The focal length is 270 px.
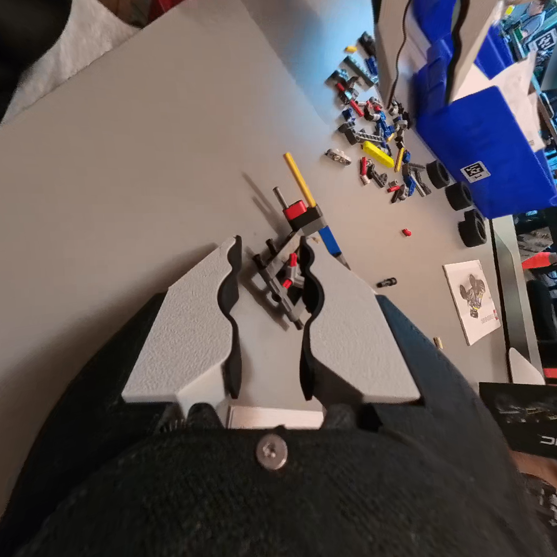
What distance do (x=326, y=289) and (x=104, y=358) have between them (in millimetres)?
69

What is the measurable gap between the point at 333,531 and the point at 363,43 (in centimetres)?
50.4

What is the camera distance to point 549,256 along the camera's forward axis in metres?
2.69

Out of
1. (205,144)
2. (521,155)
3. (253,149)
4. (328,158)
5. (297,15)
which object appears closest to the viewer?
(205,144)

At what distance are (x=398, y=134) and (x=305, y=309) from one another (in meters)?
0.32

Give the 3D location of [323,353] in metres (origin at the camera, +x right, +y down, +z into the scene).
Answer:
(0.012, 0.020, 0.074)

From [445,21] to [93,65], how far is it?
0.80m

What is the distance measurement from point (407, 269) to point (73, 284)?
296 mm

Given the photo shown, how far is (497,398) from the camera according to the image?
313 millimetres

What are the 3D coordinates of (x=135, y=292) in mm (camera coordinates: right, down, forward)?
(-69, 6, 128)

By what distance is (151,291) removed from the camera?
0.436 feet

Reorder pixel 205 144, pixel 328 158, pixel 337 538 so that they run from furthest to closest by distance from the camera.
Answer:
pixel 328 158 > pixel 205 144 > pixel 337 538

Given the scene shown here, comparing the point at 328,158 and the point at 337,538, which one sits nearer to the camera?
the point at 337,538

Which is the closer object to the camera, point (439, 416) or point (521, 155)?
point (439, 416)

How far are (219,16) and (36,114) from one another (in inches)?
6.83

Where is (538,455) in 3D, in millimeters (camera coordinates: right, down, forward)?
(238, 161, 266)

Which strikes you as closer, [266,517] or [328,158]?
[266,517]

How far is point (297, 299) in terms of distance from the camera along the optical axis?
0.590 ft

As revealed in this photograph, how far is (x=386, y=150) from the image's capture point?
321mm

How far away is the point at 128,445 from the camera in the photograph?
5.5 cm

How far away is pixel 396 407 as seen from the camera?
6.4 cm

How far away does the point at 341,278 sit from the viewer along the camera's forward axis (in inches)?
3.98

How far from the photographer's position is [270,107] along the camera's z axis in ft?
0.72
